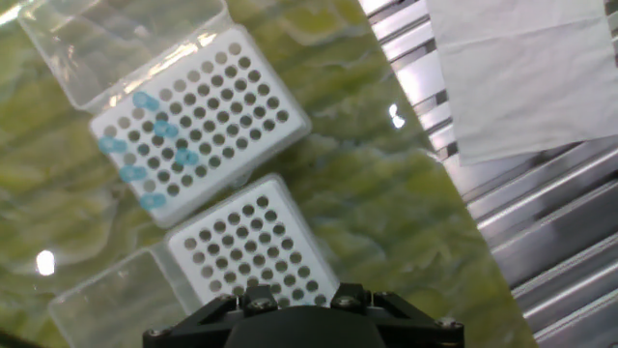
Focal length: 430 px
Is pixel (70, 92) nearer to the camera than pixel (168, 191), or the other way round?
pixel (168, 191)

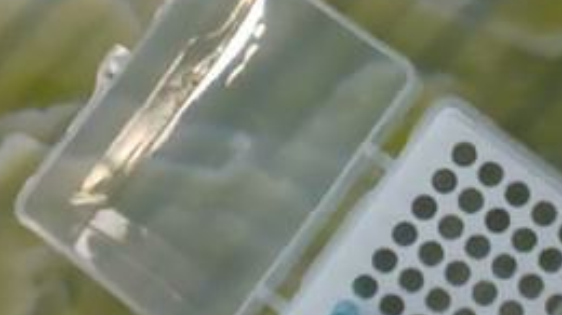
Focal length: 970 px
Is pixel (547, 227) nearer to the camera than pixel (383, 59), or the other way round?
pixel (547, 227)

